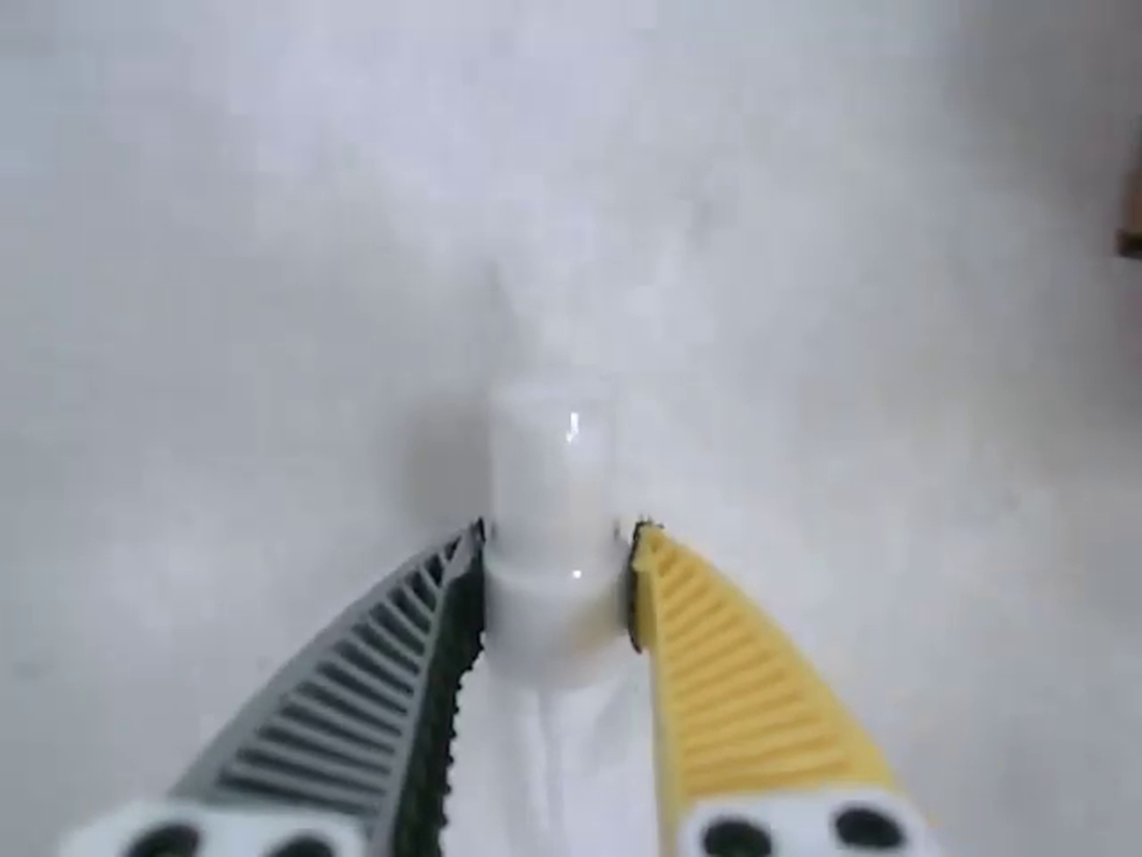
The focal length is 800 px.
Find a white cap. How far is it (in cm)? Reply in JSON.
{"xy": [554, 557], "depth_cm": 11.8}
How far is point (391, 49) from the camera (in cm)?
13.0
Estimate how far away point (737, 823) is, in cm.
7.5
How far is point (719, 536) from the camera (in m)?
0.144
